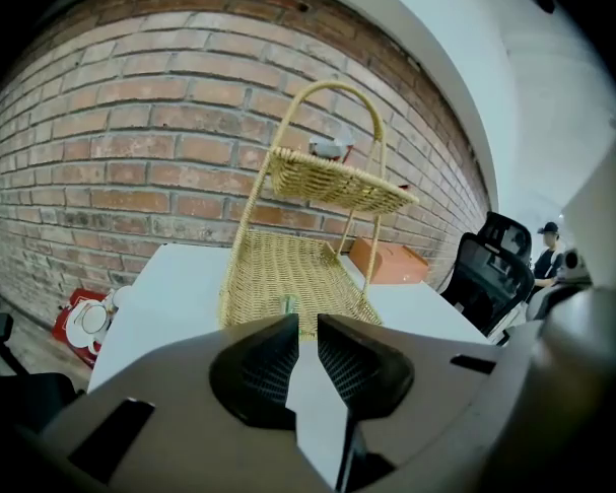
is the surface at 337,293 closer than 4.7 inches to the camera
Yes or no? No
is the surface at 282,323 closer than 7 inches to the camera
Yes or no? Yes
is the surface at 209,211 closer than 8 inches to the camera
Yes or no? No
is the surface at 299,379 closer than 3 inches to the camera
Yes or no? No
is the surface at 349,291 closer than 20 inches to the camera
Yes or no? Yes
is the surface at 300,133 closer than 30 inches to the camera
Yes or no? Yes
